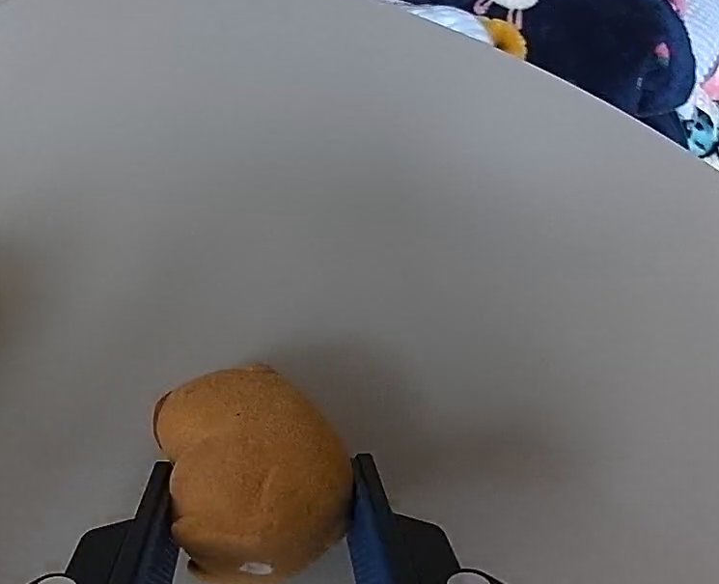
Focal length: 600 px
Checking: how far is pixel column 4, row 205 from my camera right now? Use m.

From the viewpoint of this photo, pixel column 4, row 205 is 0.183 m away.

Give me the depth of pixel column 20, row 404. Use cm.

Pixel column 20, row 404 lies at roughly 13.7 cm from the camera.

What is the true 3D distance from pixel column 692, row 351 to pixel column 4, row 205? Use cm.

Pixel column 4, row 205 lies at a distance from pixel column 692, row 351 of about 23.6 cm.

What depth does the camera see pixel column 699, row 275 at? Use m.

Looking through the camera, pixel column 699, row 275 is about 0.183 m away.

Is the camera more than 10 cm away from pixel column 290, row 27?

yes

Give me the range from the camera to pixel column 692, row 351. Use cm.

The distance between the lens and pixel column 692, row 351 is 16.4 cm.

